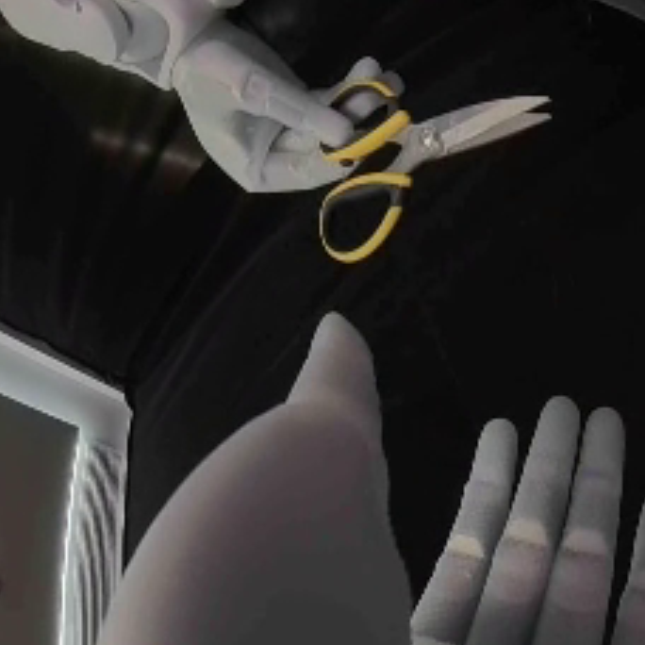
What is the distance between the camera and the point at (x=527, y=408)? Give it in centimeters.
About 45.7cm.

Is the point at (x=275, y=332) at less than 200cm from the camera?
Yes.

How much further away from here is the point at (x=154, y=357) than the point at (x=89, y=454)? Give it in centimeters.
About 19.9cm.

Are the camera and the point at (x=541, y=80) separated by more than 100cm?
No.

